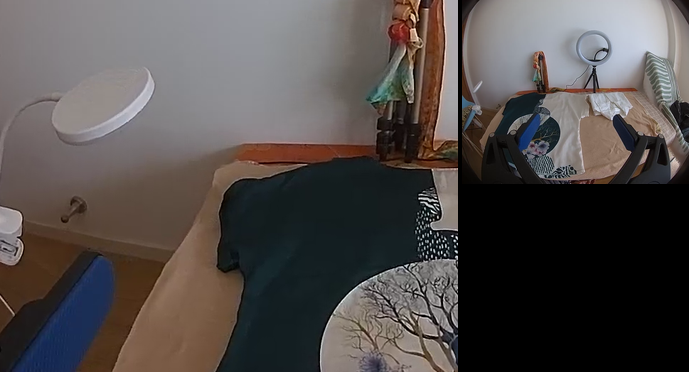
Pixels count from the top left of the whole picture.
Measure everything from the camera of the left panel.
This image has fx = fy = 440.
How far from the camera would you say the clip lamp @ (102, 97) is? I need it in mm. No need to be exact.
354 millimeters
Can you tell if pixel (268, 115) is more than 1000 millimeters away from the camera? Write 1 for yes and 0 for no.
0
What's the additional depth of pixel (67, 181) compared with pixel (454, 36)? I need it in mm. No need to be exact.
445 millimeters
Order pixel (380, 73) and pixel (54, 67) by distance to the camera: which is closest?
pixel (380, 73)
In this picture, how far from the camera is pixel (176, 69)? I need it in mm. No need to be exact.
799 millimeters
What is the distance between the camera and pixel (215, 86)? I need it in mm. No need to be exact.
794 millimeters
